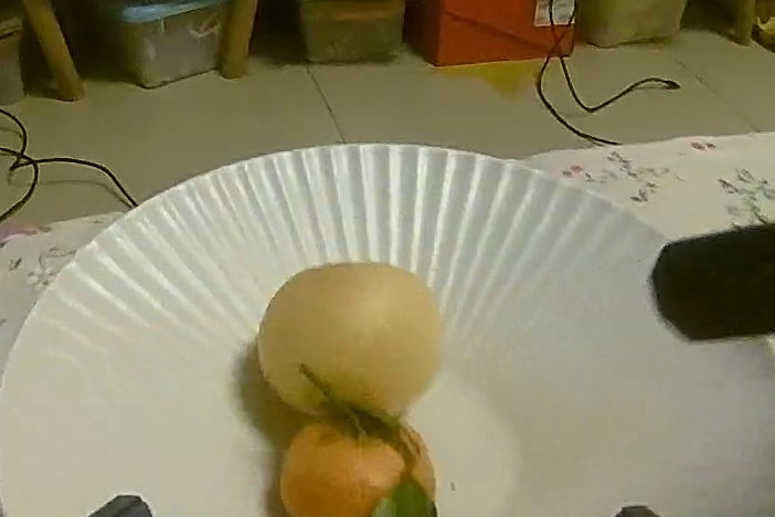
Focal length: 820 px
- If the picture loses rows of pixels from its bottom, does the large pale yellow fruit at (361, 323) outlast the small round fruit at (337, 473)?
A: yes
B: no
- A
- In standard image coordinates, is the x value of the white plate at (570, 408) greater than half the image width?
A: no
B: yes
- B
